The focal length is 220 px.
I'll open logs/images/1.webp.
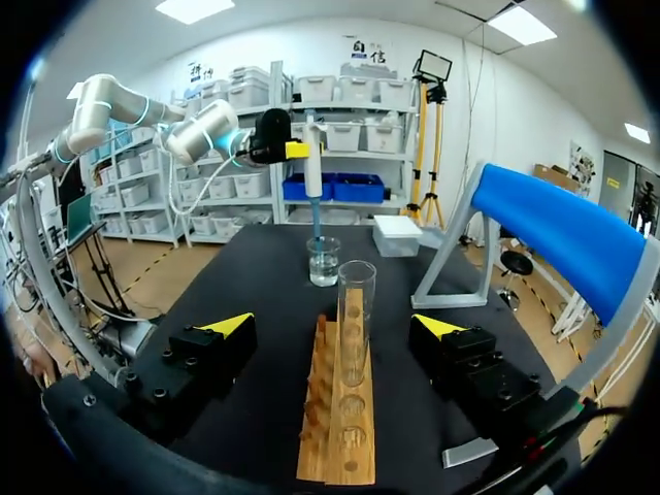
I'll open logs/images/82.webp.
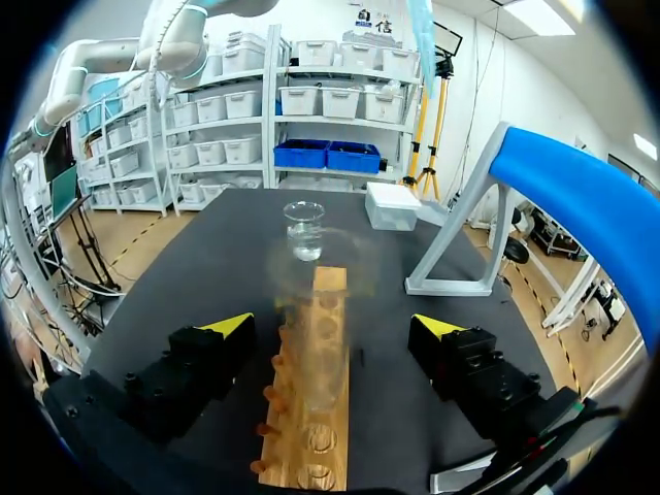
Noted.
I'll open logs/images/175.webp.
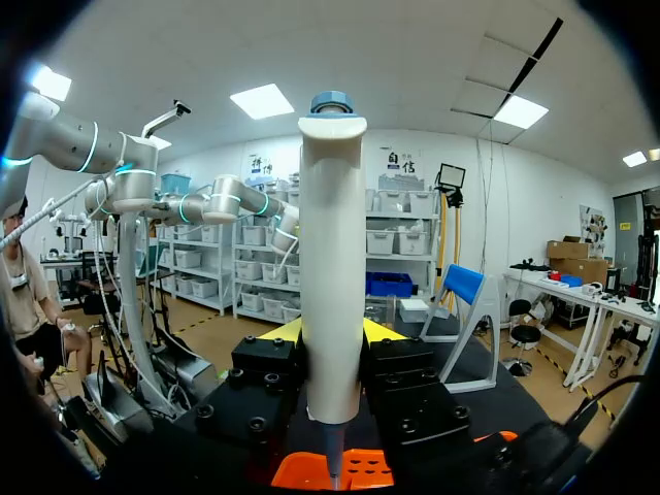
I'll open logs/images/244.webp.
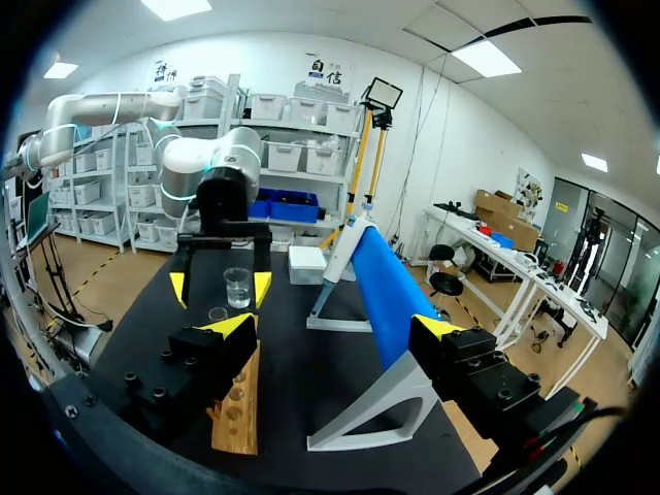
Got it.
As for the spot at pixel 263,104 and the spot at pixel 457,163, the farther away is the spot at pixel 457,163.
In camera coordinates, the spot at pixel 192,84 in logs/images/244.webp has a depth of 1242 millimeters.
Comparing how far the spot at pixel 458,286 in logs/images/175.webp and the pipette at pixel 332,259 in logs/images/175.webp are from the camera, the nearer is the pipette at pixel 332,259 in logs/images/175.webp.
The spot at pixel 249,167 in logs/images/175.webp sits 3069 millimeters from the camera.
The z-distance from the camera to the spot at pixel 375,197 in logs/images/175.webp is 2343 millimeters.
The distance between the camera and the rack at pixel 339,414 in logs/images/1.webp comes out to 134 millimeters.
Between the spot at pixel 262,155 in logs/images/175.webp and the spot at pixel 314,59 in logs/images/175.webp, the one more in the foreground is the spot at pixel 314,59 in logs/images/175.webp.
